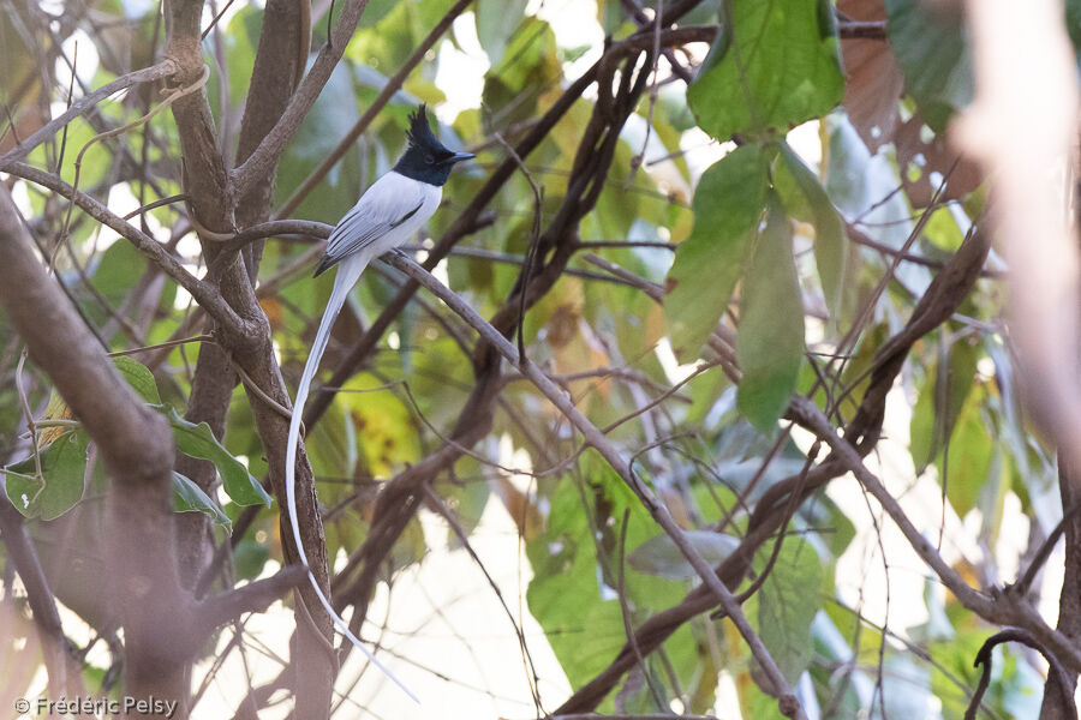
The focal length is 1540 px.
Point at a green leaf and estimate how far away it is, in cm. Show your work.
Position in the image: (770, 327)
Opposite edges: (763, 430), (775, 202)
Size in the image = sqrt((775 - 763)**2 + (430 - 202)**2) = 228 px
Real size ~ 12.6 cm
Distance = focal length * real size / size in the image = 1540 * 12.6 / 228 = 85.1 cm
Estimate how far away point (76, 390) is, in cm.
63.8
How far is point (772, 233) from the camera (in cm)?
86.3
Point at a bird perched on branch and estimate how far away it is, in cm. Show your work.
Position in the image: (353, 253)
Opposite edges: (324, 609), (420, 109)
Size in the image = sqrt((420 - 324)**2 + (609 - 109)**2) = 509 px
Real size ~ 35.4 cm
Distance = focal length * real size / size in the image = 1540 * 35.4 / 509 = 107.1 cm
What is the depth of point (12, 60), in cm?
108.2
